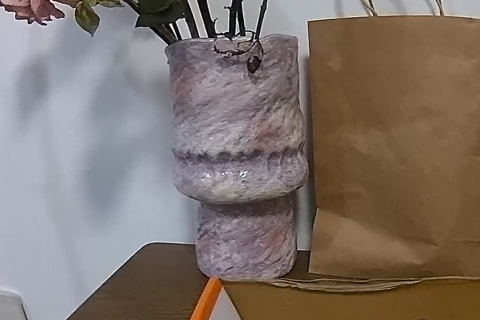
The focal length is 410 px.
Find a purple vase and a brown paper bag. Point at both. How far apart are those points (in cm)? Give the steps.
Purple vase: at (237, 163), depth ≈ 35.6 cm
Brown paper bag: at (408, 151), depth ≈ 37.6 cm
Difference across the image ≈ 16.1 cm
Depth difference = 37.6 − 35.6 = 2.0 cm
Total distance = √(difference across the image² + depth difference²) = √(16.1² + 2.0²) = 16.2 cm
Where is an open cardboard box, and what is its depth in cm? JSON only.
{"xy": [425, 306], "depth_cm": 28.9}
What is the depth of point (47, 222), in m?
0.597
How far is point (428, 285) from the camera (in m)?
0.282
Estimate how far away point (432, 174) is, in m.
0.374
